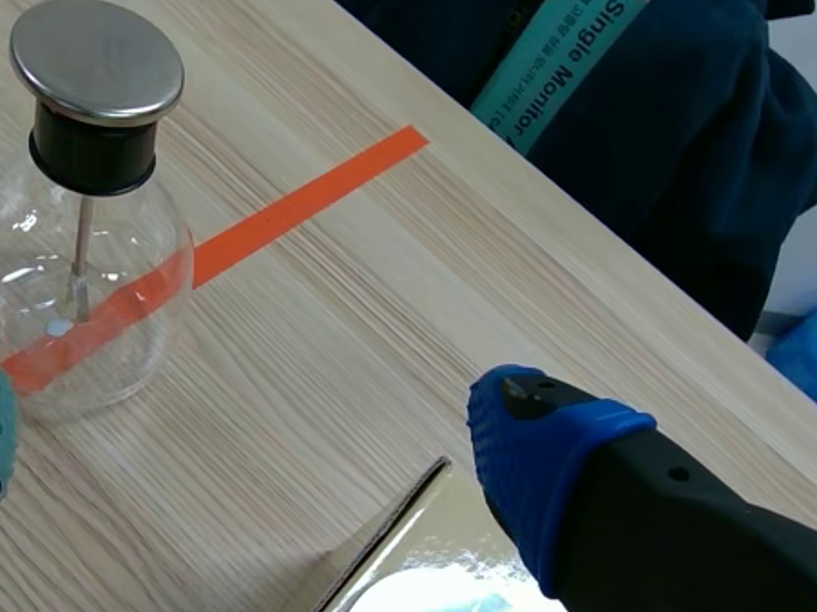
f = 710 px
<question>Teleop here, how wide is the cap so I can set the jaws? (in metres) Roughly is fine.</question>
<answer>Somewhere near 0.04 meters.</answer>
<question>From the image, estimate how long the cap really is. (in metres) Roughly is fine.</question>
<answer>Probably 0.06 meters.</answer>
